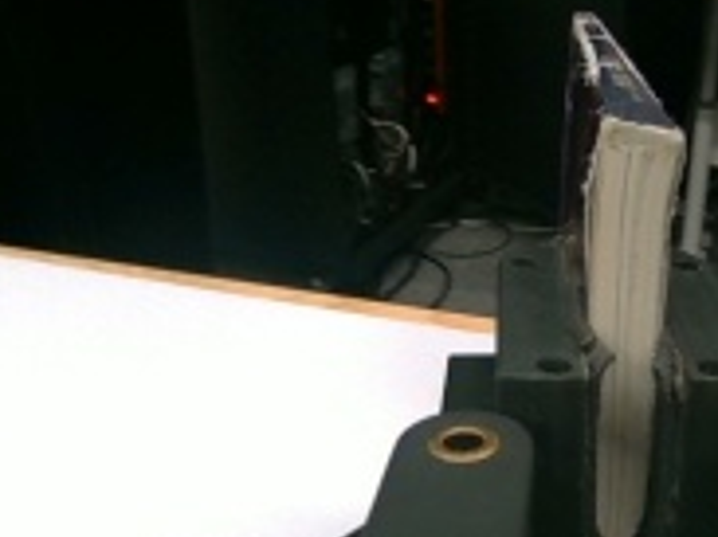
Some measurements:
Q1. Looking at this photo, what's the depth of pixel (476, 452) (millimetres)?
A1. 68 mm.

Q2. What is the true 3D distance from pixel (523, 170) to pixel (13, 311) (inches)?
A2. 55.4 in.

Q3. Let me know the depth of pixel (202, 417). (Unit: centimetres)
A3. 46.6 cm.

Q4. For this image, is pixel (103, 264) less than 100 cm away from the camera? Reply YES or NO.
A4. YES.

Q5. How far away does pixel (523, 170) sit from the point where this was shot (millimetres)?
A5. 1849 mm.

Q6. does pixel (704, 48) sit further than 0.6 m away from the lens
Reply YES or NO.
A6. YES.

